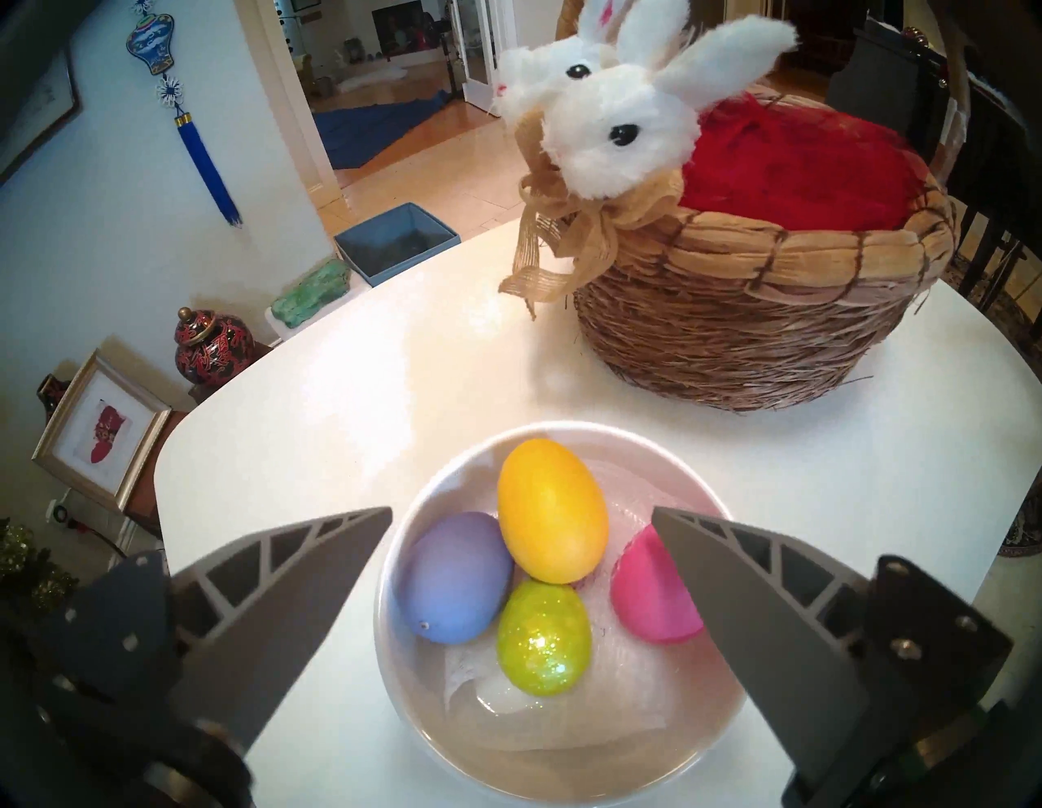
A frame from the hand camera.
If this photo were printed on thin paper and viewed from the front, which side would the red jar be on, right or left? Left
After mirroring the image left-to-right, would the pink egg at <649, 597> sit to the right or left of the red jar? Left
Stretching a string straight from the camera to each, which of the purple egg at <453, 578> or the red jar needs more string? The red jar
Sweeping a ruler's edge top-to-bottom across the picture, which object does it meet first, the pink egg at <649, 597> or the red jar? The red jar
